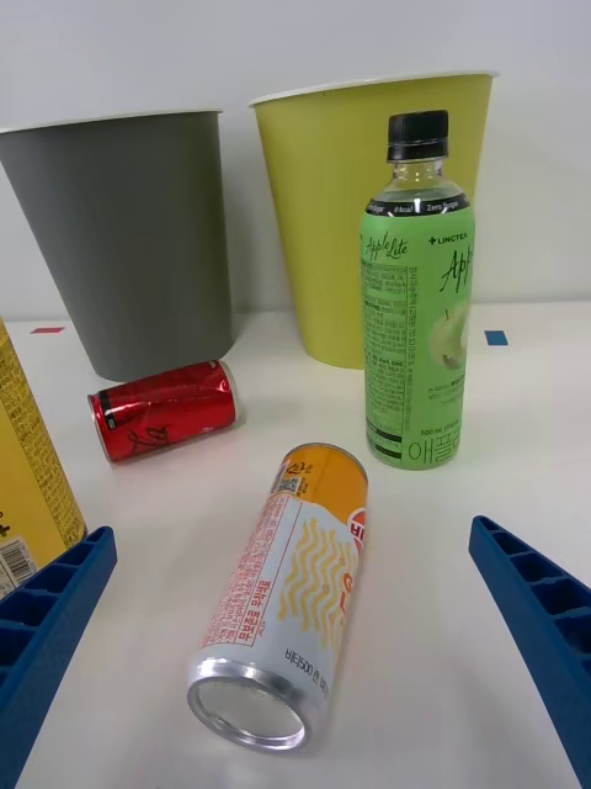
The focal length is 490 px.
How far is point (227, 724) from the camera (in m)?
0.19
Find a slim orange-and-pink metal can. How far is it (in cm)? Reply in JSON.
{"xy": [291, 591], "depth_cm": 18.8}
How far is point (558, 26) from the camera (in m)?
0.44
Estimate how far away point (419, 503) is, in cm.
29.3
